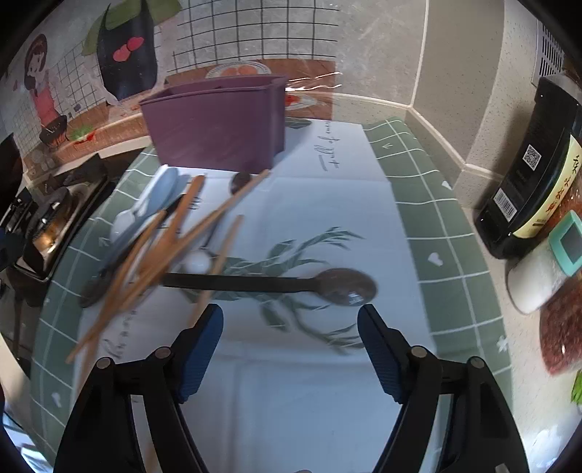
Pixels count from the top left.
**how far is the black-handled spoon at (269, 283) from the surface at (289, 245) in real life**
42 mm

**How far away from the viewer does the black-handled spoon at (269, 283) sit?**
163 mm

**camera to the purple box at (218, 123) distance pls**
205 mm

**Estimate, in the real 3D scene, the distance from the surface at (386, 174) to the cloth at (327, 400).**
249 mm

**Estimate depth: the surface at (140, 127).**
348 mm

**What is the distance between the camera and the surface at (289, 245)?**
190 mm

